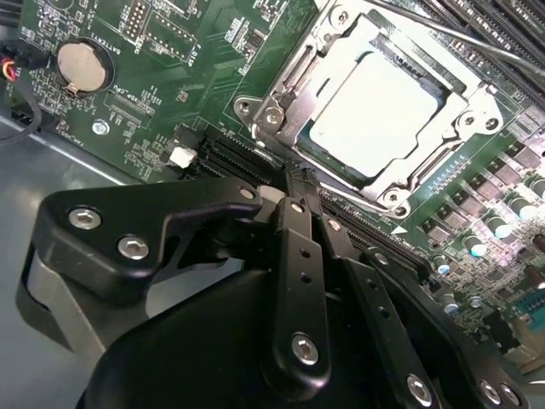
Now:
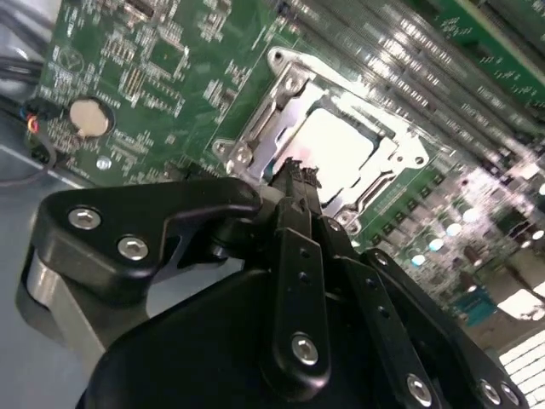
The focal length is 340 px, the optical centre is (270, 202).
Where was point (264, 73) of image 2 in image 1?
[303, 6]
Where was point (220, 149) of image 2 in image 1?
[243, 109]
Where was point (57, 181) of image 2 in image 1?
[44, 148]
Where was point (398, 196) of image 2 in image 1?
[460, 170]
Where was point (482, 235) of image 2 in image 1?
out of view
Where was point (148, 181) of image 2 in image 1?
[154, 150]
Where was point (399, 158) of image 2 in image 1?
[468, 121]
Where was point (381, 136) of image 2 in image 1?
[448, 91]
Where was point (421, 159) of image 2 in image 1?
[494, 122]
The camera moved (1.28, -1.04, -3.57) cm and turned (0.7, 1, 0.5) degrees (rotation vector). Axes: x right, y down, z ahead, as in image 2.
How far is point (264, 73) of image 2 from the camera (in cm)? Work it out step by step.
Match in image 1: (303, 6)
Lens distortion: small
Corrected for the turn = (303, 6) rotated by (-0.7, -1, -0.5) degrees = (295, 12)
Shift in y = 12 - 73 = -61 px
Pixels from centre = 12 - 202 = -190 px
Depth = (focal length × move down - pixels from centre × move ahead) / shift = (340 × (-1.04) - (-190) × (-3.57)) / (-61) = (-353.6 - 678.3) / (-61) = -1031.9 / (-61) = 16.9 cm
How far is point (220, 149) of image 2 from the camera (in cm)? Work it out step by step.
Match in image 1: (243, 109)
Lens distortion: small
Corrected for the turn = (243, 109) rotated by (-0.7, -1, -0.5) degrees = (236, 114)
Shift in y = 114 - 149 = -35 px
Pixels from centre = 114 - 202 = -88 px
Depth = (focal length × move down - pixels from centre × move ahead) / shift = (340 × (-1.04) - (-88) × (-3.57)) / (-35) = (-353.6 - 314.16) / (-35) = -667.76 / (-35) = 19.1 cm
